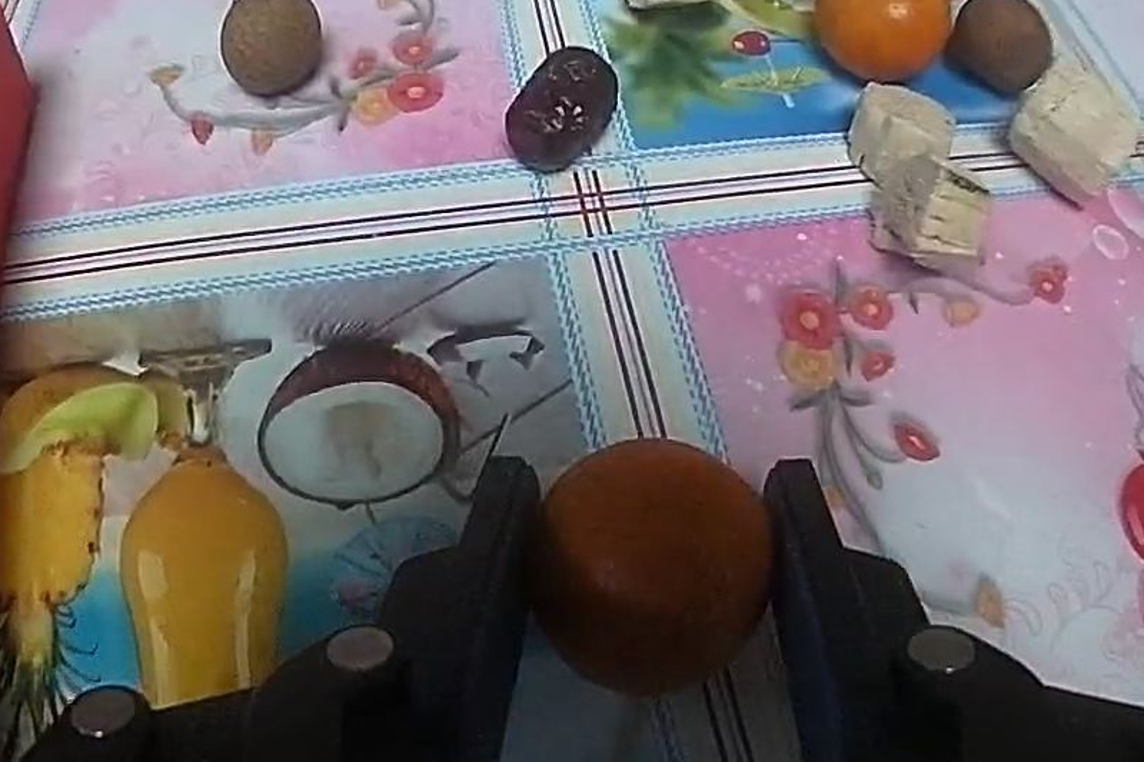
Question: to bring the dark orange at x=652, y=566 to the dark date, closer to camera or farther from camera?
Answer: farther

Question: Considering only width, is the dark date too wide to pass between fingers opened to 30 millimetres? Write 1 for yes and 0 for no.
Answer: 0

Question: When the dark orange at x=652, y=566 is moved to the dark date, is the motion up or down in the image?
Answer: up

